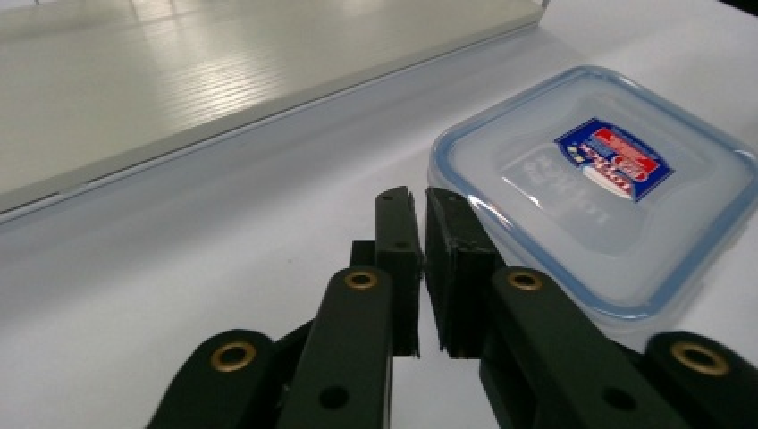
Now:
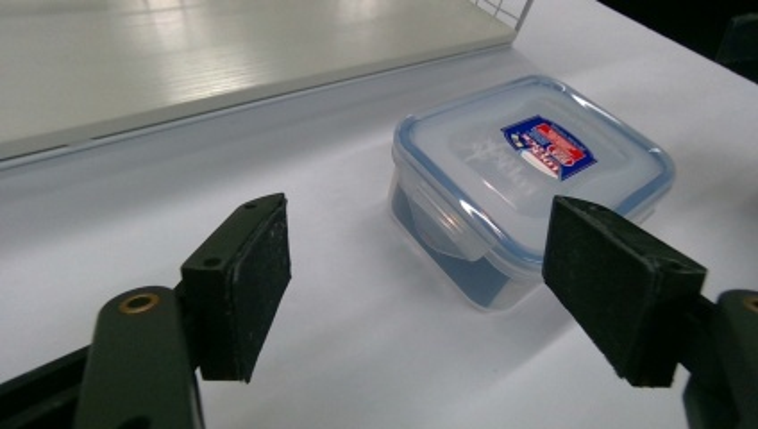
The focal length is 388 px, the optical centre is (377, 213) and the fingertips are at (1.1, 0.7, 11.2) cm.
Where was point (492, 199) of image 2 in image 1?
[556, 233]
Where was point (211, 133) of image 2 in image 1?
[217, 161]
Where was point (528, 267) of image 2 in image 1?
[604, 322]
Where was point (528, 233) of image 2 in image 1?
[604, 276]
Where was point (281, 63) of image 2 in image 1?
[288, 72]
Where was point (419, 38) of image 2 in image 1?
[435, 27]
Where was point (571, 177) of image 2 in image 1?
[646, 196]
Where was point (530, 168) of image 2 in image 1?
[596, 190]
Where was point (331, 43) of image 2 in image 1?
[340, 42]
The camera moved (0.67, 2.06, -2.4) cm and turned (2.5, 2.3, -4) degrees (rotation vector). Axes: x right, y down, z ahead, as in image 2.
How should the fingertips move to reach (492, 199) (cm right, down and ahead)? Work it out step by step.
Match in image 1: (556, 233)
Lens distortion: small
With the camera's turn undone = (556, 233) rotated by (-2.5, -2.3, 4) degrees = (536, 261)
Parallax in y = 261 - 199 = 62 px
Pixels from centre = 261 - 213 = 48 px
Depth = (focal length * move down - pixels from centre * move ahead) / parallax = (388 * 2.06 - 48 * (-2.4)) / 62 = (799.28 - (-115.2)) / 62 = 914.48 / 62 = 14.7 cm
Right of the camera = (x - centre x) * depth / focal length = (492 - 377) * 14.7 / 388 = 4.4 cm
Down from the camera = (y - centre y) * depth / focal length = (199 - 213) * 14.7 / 388 = -0.5 cm
From the fingertips = (right, down, depth) - fingertips = (4.4, -0.5, 14.7) - (1.1, 0.7, 11.2) = (3.3, -1.2, 3.5) cm
Would closing now pinch that exact spot? no
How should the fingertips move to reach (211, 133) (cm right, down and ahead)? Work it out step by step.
Match in image 1: (217, 161)
Lens distortion: small
With the camera's turn undone = (217, 161) rotated by (-2.5, -2.3, 4) degrees = (203, 166)
Parallax in y = 166 - 133 = 33 px
Pixels from centre = 166 - 213 = -47 px
Depth = (focal length * move down - pixels from centre * move ahead) / parallax = (388 * 2.06 - (-47) * (-2.4)) / 33 = (799.28 - 112.8) / 33 = 686.48 / 33 = 20.8 cm
Right of the camera = (x - centre x) * depth / focal length = (211 - 377) * 20.8 / 388 = -8.9 cm
Down from the camera = (y - centre y) * depth / focal length = (133 - 213) * 20.8 / 388 = -4.3 cm
From the fingertips = (right, down, depth) - fingertips = (-8.9, -4.3, 20.8) - (1.1, 0.7, 11.2) = (-10.0, -5.0, 9.6) cm
Would closing now pinch that exact spot? no
